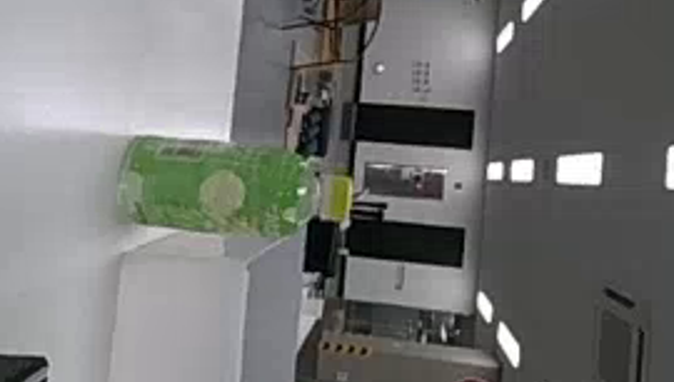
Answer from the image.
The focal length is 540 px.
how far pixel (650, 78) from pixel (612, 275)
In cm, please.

I get 152.1 cm.

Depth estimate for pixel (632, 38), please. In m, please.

Its depth is about 4.270 m.

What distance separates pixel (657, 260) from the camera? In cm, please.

362.0 cm or so.

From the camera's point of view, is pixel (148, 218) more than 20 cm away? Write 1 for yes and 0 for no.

1

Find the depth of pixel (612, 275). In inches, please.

Approximately 169.4 in.

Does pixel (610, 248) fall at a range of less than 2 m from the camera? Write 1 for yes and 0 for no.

0

